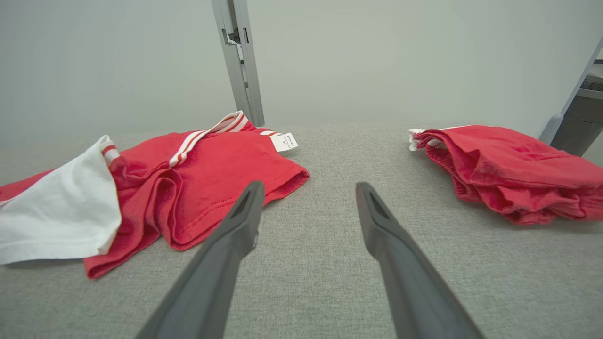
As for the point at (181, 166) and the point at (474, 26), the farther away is the point at (474, 26).
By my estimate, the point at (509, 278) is 0.17 m from the camera.
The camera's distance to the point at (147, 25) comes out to 0.57 m.
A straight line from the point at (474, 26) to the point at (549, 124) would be 0.45 m long.
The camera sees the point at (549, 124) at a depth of 0.71 m.
